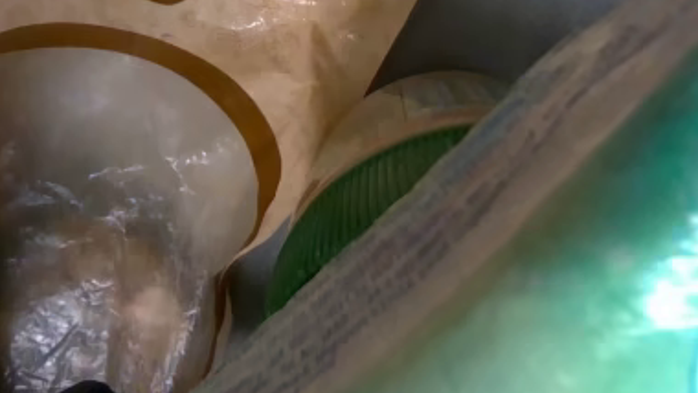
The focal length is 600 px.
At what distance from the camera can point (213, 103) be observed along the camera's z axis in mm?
132

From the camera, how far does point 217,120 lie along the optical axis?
0.13 m

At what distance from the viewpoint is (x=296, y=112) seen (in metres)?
0.13

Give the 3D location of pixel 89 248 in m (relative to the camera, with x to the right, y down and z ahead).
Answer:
(-0.055, 0.011, 0.133)

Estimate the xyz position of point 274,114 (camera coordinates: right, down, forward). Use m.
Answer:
(-0.016, -0.018, 0.133)

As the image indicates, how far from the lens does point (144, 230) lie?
136 mm

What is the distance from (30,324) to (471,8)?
11.5 centimetres

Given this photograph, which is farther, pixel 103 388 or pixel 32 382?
pixel 32 382

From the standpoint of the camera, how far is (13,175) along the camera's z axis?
0.418 feet

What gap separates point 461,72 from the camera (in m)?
0.13

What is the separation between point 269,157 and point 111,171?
3.3cm

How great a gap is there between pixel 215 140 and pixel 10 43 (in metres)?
0.04

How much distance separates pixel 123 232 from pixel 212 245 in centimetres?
1.9

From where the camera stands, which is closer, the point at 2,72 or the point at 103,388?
the point at 103,388

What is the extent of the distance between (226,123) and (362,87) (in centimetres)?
3.1

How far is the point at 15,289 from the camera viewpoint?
12.8 cm

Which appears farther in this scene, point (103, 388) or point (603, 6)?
point (603, 6)

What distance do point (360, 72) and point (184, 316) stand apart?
0.228 ft

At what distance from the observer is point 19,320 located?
0.13m

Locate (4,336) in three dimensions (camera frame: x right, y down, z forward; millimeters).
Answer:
(-70, 29, 128)

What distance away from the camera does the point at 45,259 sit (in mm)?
130
